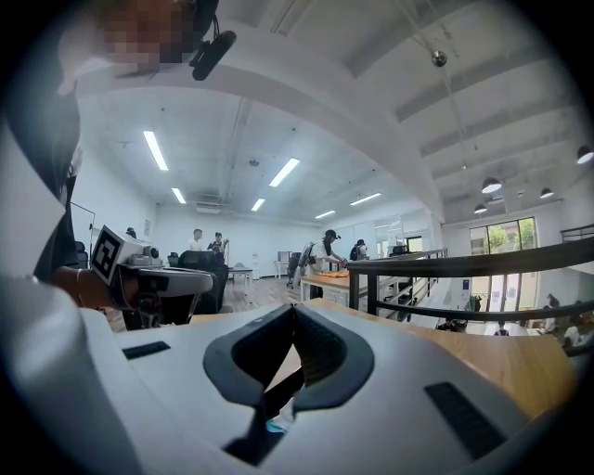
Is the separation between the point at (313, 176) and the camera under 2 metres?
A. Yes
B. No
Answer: B. No
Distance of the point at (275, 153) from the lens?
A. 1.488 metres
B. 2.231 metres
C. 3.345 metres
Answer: C. 3.345 metres
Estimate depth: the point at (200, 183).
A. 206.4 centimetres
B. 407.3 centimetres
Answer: B. 407.3 centimetres
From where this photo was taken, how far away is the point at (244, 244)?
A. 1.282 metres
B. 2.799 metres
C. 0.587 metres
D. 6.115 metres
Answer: D. 6.115 metres
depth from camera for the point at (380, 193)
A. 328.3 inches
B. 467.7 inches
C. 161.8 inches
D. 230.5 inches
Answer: C. 161.8 inches
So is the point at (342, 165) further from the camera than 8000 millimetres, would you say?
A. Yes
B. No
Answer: B. No
